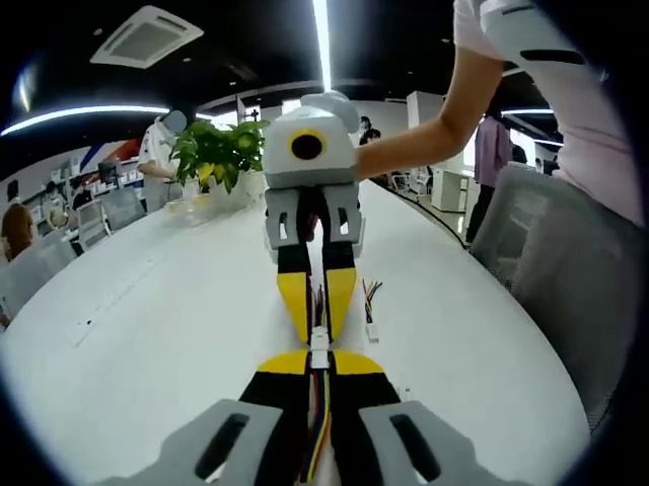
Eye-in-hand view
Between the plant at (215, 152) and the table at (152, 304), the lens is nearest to the table.
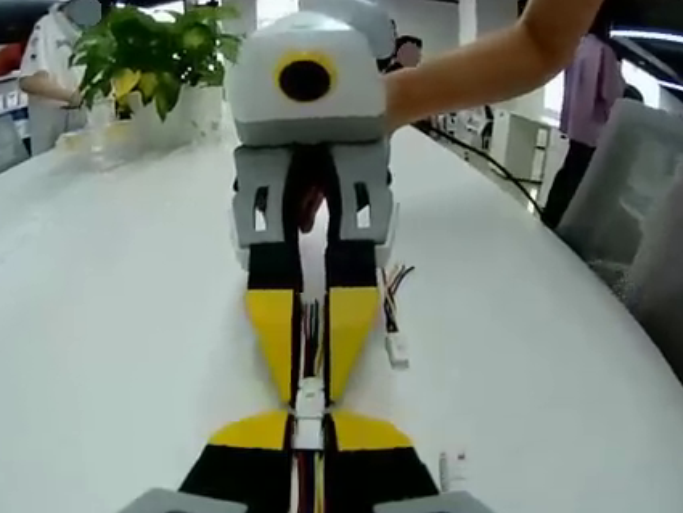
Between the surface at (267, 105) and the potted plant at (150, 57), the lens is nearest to the surface at (267, 105).
